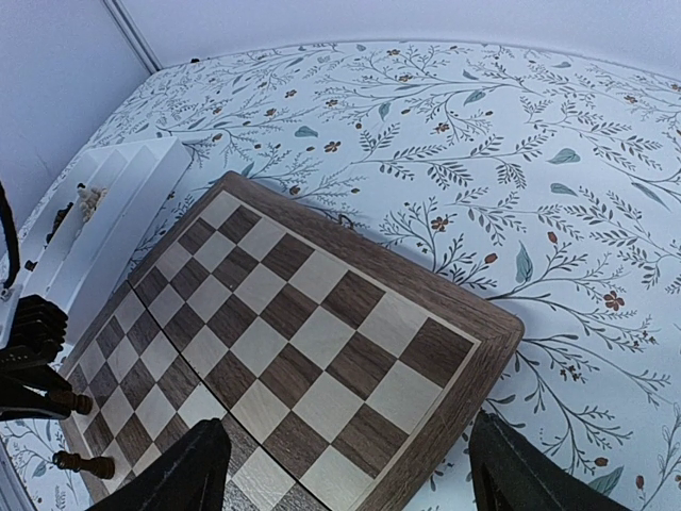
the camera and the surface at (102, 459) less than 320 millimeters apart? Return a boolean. true
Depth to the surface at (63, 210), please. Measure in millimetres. 450 millimeters
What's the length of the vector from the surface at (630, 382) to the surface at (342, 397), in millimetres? 176 millimeters
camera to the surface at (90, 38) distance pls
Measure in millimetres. 582 millimeters
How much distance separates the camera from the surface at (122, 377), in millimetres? 235 millimeters
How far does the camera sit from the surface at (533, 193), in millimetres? 253 millimeters
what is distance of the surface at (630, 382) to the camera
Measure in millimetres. 161 millimeters
